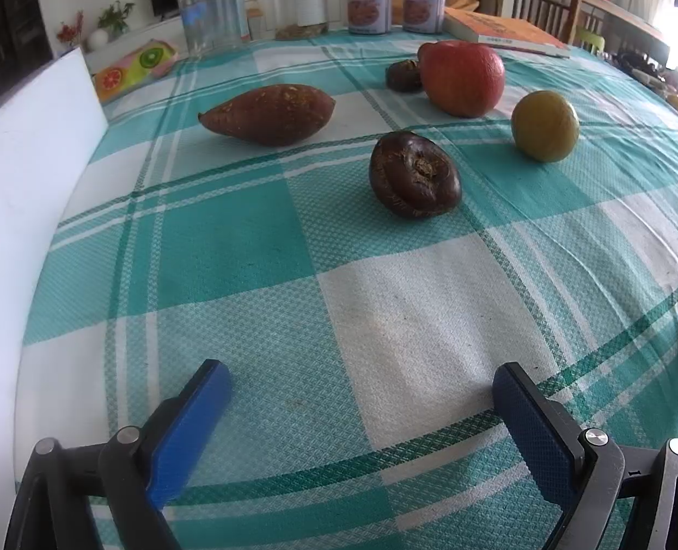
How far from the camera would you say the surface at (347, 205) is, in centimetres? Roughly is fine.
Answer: roughly 16 cm
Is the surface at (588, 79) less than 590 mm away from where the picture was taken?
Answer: yep
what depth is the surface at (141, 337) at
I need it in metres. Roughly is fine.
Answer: roughly 0.13 m
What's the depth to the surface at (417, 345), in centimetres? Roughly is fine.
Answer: roughly 12 cm
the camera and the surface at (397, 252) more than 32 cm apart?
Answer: nope
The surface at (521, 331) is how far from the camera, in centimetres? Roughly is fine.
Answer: roughly 12 cm
